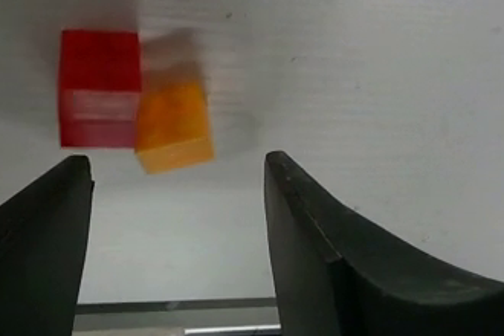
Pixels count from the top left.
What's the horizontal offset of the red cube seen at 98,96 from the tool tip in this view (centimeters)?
1.4 cm left.
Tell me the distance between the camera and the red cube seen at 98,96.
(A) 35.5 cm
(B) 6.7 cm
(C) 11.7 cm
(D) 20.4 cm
C
